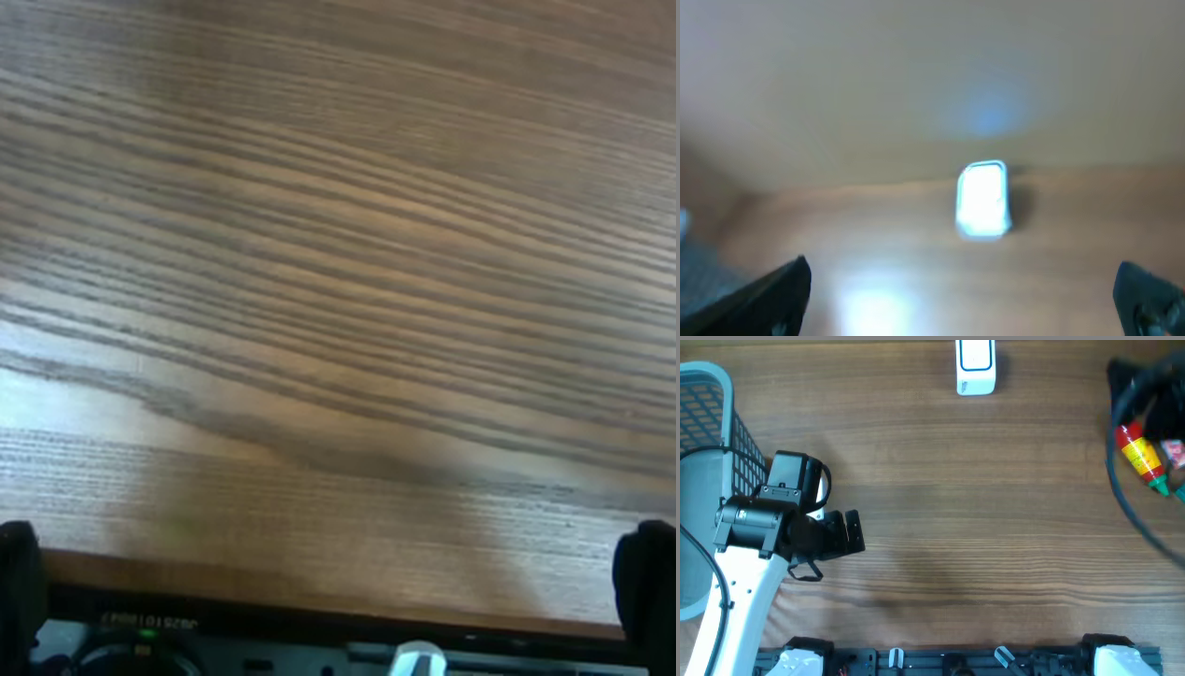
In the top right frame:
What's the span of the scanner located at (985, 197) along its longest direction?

16.1 cm

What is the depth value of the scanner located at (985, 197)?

61.8 cm

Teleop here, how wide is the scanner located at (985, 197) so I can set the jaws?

10.6 cm

